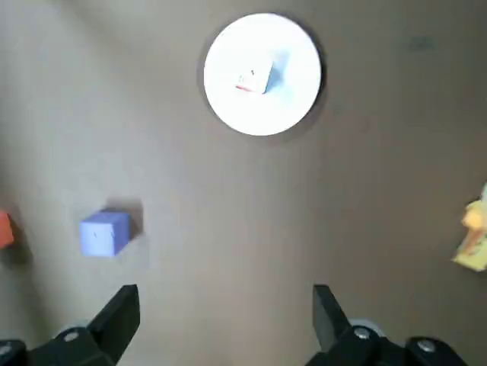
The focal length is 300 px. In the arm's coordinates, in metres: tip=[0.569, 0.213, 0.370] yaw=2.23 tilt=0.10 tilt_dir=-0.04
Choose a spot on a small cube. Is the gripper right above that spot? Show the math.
Small cube: pixel (255, 74)
Where the gripper would land: (253, 175)
Offset right in the image ≈ 0.006 m
Offset up in the image ≈ 0.161 m
Image right, in the arm's axes = (cos(yaw), sin(yaw)) = (cos(2.23), sin(2.23)) = (-0.612, 0.790)
Image up, in the arm's axes = (-sin(yaw), cos(yaw)) = (-0.790, -0.612)
Move = offset right × image right + offset up × image up = 0.006 × (-0.612, 0.790) + 0.161 × (-0.790, -0.612) = (-0.131, -0.094) m
Target = tip + move = (0.569, 0.213) + (-0.131, -0.094) = (0.438, 0.119) m
Distance to move = √((-0.131)² + (-0.094)²) = 0.161 m
Lined up (within 0.02 m)? 0.161 ≥ 0.02, so no
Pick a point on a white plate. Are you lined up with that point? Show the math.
White plate: pixel (300, 103)
Where the gripper would land: (253, 175)
Offset right in the image ≈ 0.079 m
Offset up in the image ≈ 0.121 m
Image right, in the arm's axes = (cos(yaw), sin(yaw)) = (cos(2.23), sin(2.23)) = (-0.612, 0.790)
Image up, in the arm's axes = (-sin(yaw), cos(yaw)) = (-0.790, -0.612)
Move = offset right × image right + offset up × image up = 0.079 × (-0.612, 0.790) + 0.121 × (-0.790, -0.612) = (-0.144, -0.012) m
Target = tip + move = (0.569, 0.213) + (-0.144, -0.012) = (0.425, 0.201) m
Distance to move = √((-0.144)² + (-0.012)²) = 0.144 m
Lined up (within 0.02 m)? 0.144 ≥ 0.02, so no
